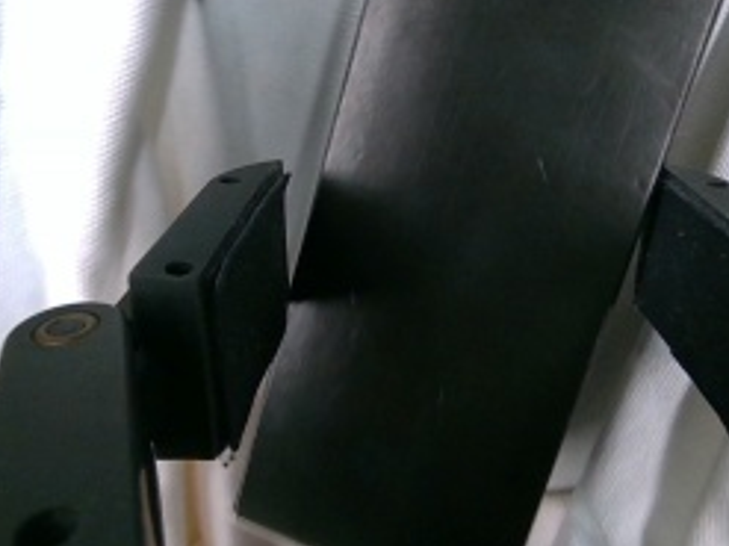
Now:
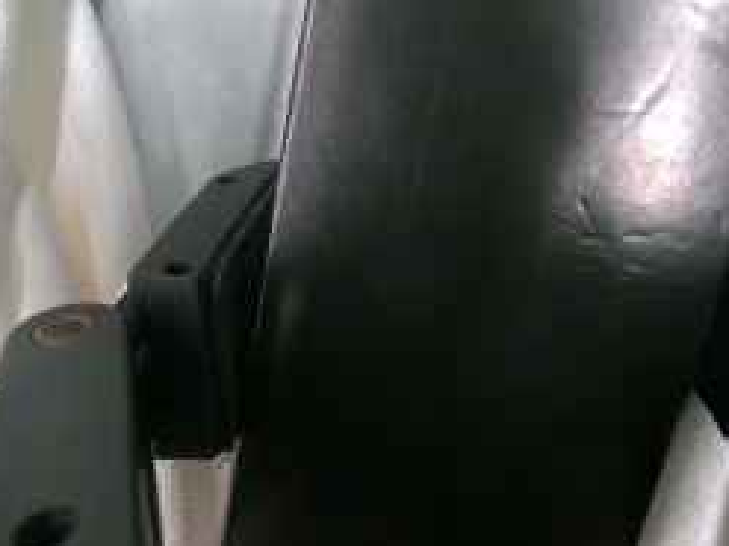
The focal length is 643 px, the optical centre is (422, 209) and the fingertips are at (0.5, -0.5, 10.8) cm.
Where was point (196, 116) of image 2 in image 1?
[267, 101]
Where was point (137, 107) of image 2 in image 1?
[222, 90]
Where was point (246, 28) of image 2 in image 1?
[312, 32]
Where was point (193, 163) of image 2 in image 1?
[260, 139]
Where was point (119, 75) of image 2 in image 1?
[212, 63]
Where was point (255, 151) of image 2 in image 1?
[308, 134]
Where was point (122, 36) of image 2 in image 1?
[213, 34]
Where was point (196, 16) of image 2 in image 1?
[274, 21]
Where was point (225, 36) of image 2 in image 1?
[295, 38]
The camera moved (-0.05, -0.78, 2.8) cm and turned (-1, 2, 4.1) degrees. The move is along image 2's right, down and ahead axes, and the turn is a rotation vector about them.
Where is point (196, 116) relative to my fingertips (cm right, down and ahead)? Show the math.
In image 1: (267, 101)
Lens distortion: small
Without the rotation = (267, 101) rotated by (1, -2, -4.1) degrees = (235, 101)
Parallax in x = 235 - 196 = 39 px
Pixels from centre = 235 - 422 = -187 px
Depth = (focal length * move right - pixels from centre * move ahead) / parallax = (643 * (-0.05) - (-187) * 2.8) / 39 = (-32.15 - (-523.6)) / 39 = 491.45 / 39 = 12.6 cm
Right of the camera = (x - centre x) * depth / focal length = (196 - 422) * 12.6 / 643 = -4.4 cm
Down from the camera = (y - centre y) * depth / focal length = (116 - 209) * 12.6 / 643 = -1.8 cm
From the fingertips = (right, down, depth) - fingertips = (-4.4, -1.8, 12.6) - (0.5, -0.5, 10.8) = (-4.9, -1.3, 1.8) cm
Would closing now pinch that exact spot? no
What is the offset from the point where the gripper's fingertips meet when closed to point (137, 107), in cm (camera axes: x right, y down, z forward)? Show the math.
In image 1: (222, 90)
Lens distortion: small
Without the rotation = (222, 90) rotated by (1, -2, -4.1) degrees = (188, 93)
Parallax in x = 188 - 137 = 51 px
Pixels from centre = 188 - 422 = -234 px
Depth = (focal length * move right - pixels from centre * move ahead) / parallax = (643 * (-0.05) - (-234) * 2.8) / 51 = (-32.15 - (-655.2)) / 51 = 623.05 / 51 = 12.2 cm
Right of the camera = (x - centre x) * depth / focal length = (137 - 422) * 12.2 / 643 = -5.4 cm
Down from the camera = (y - centre y) * depth / focal length = (107 - 209) * 12.2 / 643 = -1.9 cm
From the fingertips = (right, down, depth) - fingertips = (-5.4, -1.9, 12.2) - (0.5, -0.5, 10.8) = (-5.9, -1.4, 1.4) cm
Would closing now pinch that exact spot? no
